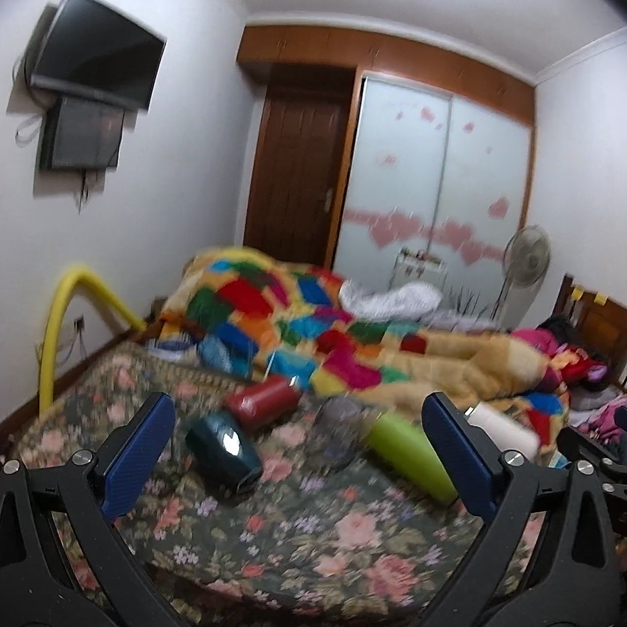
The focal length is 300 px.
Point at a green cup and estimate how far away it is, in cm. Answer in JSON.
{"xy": [409, 454], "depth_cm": 32.8}
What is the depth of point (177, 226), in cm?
178.5
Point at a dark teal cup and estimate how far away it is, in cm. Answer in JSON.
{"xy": [224, 446], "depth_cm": 29.8}
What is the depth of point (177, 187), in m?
1.653
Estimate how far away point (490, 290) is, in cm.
200.8
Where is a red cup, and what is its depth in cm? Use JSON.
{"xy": [262, 403], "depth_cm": 39.2}
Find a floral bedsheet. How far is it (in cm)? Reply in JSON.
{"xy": [298, 531], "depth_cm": 26.1}
